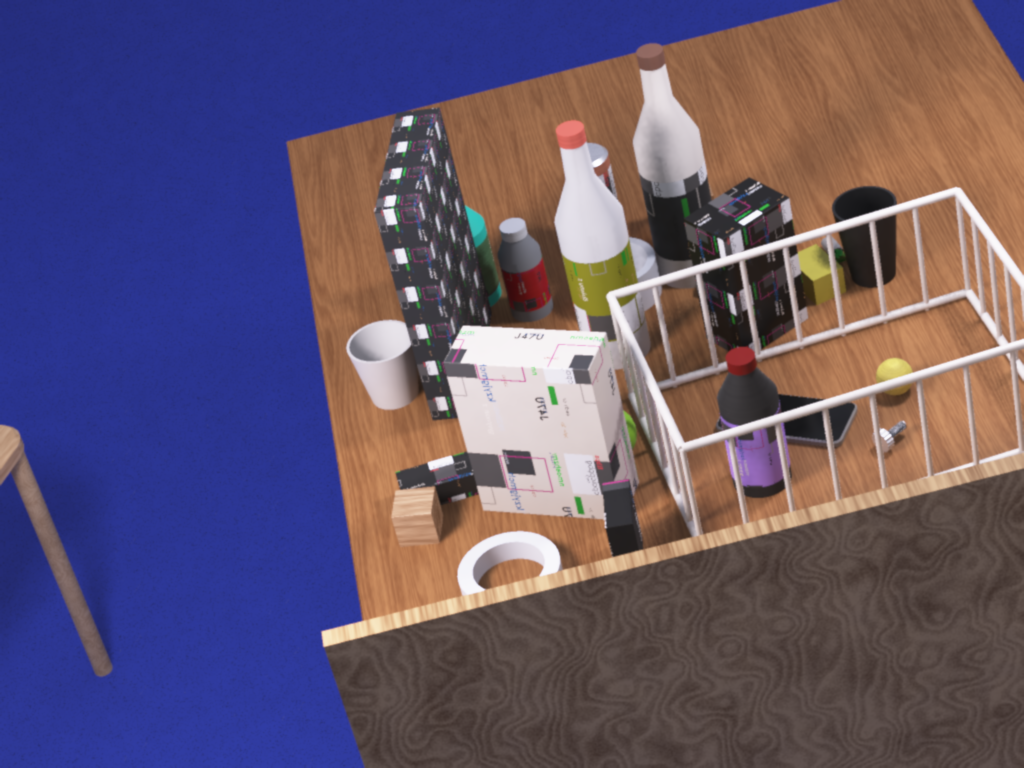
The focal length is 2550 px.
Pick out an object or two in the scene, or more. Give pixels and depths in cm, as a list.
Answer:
- block (819, 275): 287.2 cm
- bottle (747, 407): 258.0 cm

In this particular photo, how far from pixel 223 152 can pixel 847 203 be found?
2.26 meters

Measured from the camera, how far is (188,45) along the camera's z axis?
528.9 centimetres

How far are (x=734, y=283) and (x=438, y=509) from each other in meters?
0.41

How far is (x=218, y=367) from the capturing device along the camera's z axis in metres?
4.38

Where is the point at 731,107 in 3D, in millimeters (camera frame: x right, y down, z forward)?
(279, -352, 3244)

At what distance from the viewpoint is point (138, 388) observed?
4.38m

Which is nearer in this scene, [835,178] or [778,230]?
[778,230]

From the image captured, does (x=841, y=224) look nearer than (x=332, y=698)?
Yes

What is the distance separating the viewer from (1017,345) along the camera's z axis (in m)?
2.53

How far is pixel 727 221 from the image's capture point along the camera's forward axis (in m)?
2.76

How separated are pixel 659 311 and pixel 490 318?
11.61 inches

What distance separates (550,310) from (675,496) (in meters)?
0.39

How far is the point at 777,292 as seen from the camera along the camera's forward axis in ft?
9.26

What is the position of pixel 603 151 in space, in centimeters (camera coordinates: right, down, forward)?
(10.7, -27.1, 297.6)

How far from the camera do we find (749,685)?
2.36m

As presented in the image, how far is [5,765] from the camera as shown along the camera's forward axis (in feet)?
12.17

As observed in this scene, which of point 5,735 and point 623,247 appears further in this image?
point 5,735
